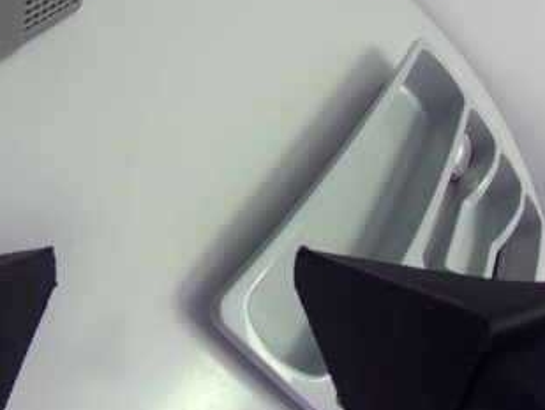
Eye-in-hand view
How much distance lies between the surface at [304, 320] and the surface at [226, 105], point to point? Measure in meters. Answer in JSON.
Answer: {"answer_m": 0.16}
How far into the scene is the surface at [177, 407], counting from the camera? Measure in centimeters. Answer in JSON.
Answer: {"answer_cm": 20}
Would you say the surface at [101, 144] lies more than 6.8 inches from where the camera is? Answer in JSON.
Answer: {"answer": true}
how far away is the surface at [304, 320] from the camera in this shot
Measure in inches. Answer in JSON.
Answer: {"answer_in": 10}
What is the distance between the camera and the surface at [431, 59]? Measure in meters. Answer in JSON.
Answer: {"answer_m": 0.39}
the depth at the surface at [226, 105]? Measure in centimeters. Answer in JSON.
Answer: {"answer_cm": 29}
